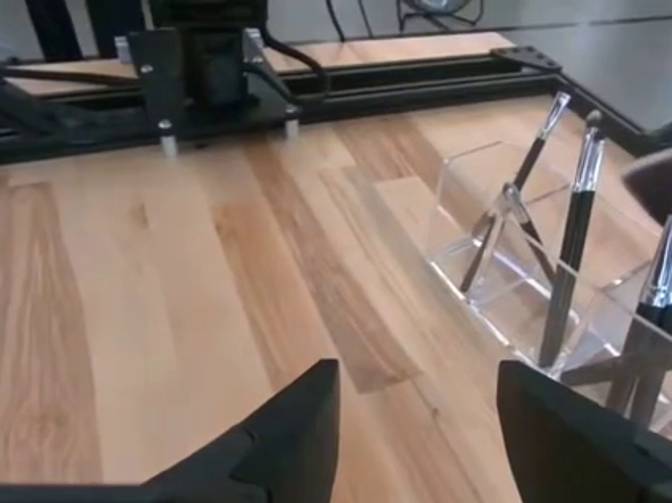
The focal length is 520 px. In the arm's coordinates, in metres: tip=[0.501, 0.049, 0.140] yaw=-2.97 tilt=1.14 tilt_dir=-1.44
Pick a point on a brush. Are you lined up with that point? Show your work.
Brush: at (589, 158)
Spot straight below the gripper: below the image
Gap right in the image ≈ 0.120 m
Gap up in the image ≈ 0.198 m
Image right, in the arm's axes = (cos(yaw), sin(yaw)) = (cos(-2.97), sin(-2.97)) = (-0.985, -0.171)
Image up, in the arm's axes = (-sin(yaw), cos(yaw)) = (0.171, -0.985)
Move = gap right × image right + gap up × image up = 0.120 × (-0.985, -0.171) + 0.198 × (0.171, -0.985) = (-0.084, -0.216) m
Goal = tip + move = (0.501, 0.049) + (-0.084, -0.216) = (0.417, -0.167) m
Length of the move = √((-0.084)² + (-0.216)²) = 0.232 m
Lined up (within 0.02 m)? 0.232 ≥ 0.02, so no
